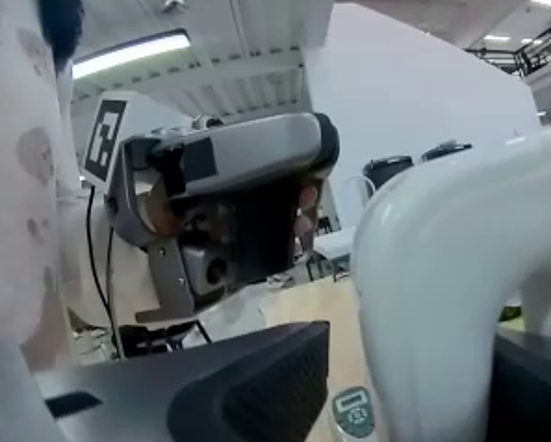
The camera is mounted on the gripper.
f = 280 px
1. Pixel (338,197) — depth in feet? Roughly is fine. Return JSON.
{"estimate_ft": 10}
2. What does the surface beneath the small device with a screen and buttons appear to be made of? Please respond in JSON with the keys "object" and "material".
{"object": "surface beneath the small device", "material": "light-coloured wood"}
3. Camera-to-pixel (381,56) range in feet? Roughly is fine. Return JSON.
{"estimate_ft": 10}
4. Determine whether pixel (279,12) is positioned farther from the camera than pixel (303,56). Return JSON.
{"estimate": false}
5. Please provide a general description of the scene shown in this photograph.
The photograph shows an indoor space with a white wall and a ceiling fitted with lights, viewed from close to some robotic equipment. A grey and black mechanical device with a black-and-white square marker attached occupies the centre left, and a large, glossy white curved object stands on the right. A small handheld device with a screen and buttons rests on a light-coloured surface near the bottom.
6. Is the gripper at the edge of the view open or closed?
The gripper appears to be open.
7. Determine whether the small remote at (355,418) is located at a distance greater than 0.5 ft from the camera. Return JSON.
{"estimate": true}
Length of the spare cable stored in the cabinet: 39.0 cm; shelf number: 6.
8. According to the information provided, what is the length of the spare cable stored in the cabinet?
39.0 cm
